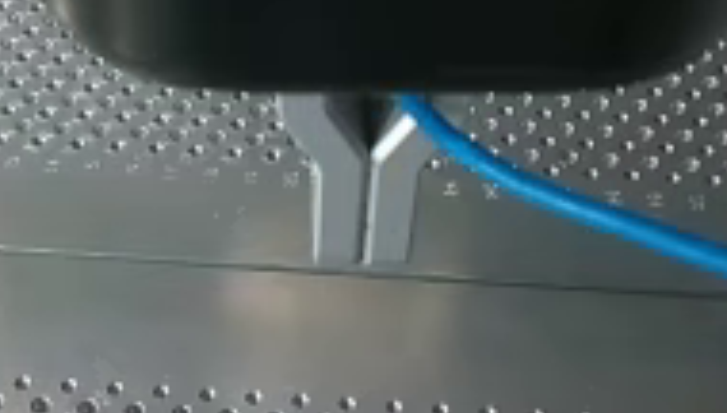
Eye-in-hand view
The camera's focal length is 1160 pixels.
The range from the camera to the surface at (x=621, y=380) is 51.8 cm.
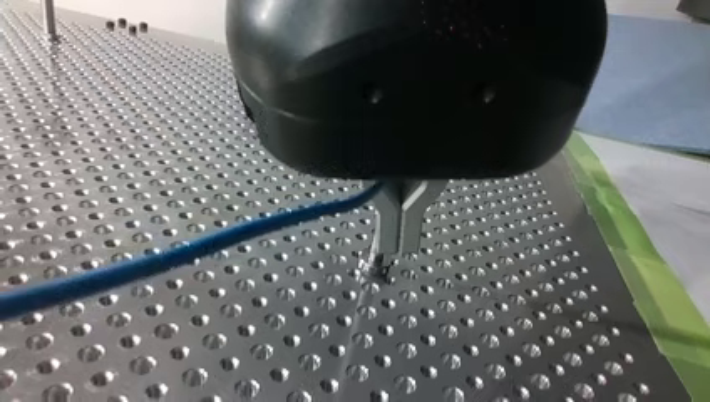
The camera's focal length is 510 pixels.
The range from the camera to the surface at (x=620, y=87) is 80.1 cm.
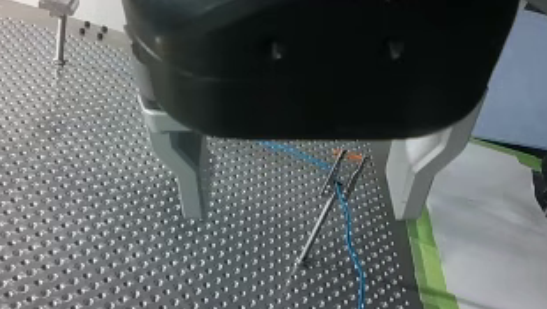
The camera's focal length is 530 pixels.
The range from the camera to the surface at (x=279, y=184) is 74.8 cm.
